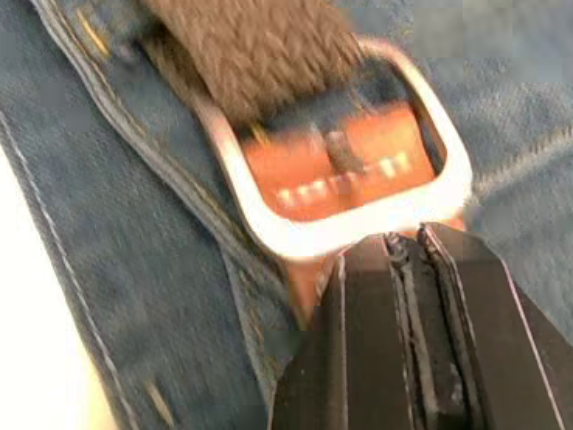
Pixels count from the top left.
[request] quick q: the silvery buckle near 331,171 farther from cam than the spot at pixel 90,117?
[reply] no
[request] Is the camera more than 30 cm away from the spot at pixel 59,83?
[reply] no
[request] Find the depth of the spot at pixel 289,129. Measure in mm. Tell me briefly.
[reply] The distance between the lens and the spot at pixel 289,129 is 113 mm.
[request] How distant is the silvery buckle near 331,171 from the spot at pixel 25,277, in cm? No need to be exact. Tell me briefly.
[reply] Between the spot at pixel 25,277 and the silvery buckle near 331,171, the distance is 7 cm.
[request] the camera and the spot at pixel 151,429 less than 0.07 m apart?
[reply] no
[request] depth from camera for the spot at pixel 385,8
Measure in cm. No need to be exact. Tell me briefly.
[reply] The range from the camera to the spot at pixel 385,8 is 15 cm.
